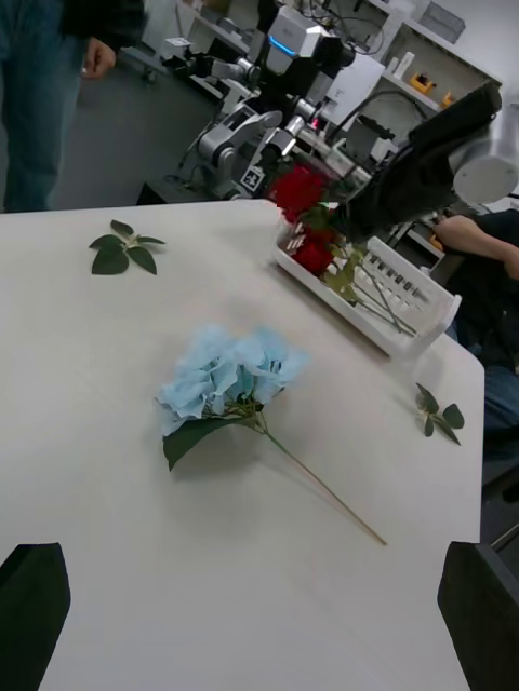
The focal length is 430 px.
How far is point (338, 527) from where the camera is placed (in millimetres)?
435

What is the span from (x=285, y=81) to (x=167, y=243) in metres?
1.79

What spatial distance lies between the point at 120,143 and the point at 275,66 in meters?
1.60

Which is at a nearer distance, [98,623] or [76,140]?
[98,623]

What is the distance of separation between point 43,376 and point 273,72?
7.189ft

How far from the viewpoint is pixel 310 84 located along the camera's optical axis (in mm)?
2040

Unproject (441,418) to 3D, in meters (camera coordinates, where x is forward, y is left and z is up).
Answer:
(0.721, -0.315, -0.124)

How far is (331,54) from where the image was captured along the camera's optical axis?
193.7 cm

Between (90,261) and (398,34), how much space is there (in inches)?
235.70

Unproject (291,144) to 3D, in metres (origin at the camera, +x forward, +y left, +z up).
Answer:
(2.074, -0.169, 0.994)

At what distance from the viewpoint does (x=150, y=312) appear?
1.790 feet

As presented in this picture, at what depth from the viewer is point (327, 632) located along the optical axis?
346 mm

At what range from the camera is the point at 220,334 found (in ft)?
1.47

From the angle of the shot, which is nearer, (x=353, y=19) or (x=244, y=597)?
(x=244, y=597)

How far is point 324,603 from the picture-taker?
1.195 ft

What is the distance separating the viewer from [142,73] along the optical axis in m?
5.26

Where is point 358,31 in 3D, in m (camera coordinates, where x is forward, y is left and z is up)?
(5.102, -1.233, 3.833)

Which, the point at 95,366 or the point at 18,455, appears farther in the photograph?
the point at 95,366

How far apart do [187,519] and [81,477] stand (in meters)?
0.09

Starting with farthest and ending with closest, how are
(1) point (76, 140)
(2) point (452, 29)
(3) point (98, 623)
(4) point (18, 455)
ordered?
1. (2) point (452, 29)
2. (1) point (76, 140)
3. (4) point (18, 455)
4. (3) point (98, 623)

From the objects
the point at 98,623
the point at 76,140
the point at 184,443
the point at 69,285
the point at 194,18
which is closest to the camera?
the point at 98,623

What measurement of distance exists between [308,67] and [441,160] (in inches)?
73.09

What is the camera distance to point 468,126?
17.87 inches
